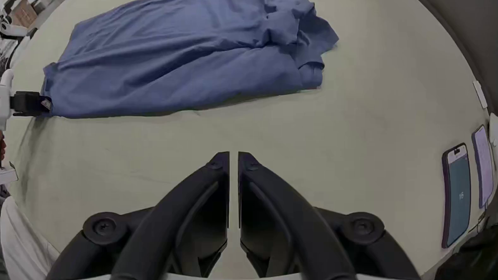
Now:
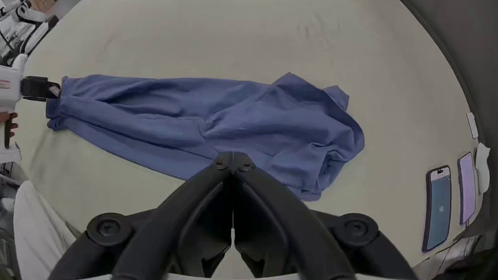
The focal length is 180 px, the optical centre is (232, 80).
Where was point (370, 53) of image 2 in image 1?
[359, 21]
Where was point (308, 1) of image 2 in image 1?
out of view
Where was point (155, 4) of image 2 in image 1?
out of view
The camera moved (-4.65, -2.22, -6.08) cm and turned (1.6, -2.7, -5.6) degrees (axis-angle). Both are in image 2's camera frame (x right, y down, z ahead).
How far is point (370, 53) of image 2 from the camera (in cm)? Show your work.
Match in image 1: (359, 21)
Lens distortion: too large to triangulate
Depth by eye ≈ 35.1 cm
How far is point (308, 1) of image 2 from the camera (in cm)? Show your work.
Match in image 1: out of view, so can't triangulate
Depth by eye ≈ 51.2 cm
